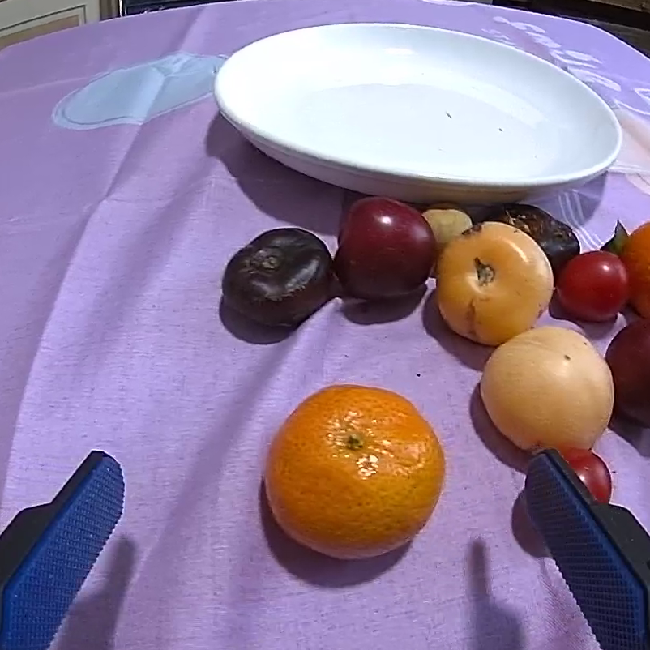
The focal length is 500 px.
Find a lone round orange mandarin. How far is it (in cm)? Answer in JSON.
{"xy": [353, 471], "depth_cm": 11.3}
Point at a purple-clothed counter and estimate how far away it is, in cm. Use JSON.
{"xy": [40, 248], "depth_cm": 22.8}
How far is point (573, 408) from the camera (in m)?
0.138
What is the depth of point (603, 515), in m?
0.078
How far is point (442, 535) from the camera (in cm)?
13.7
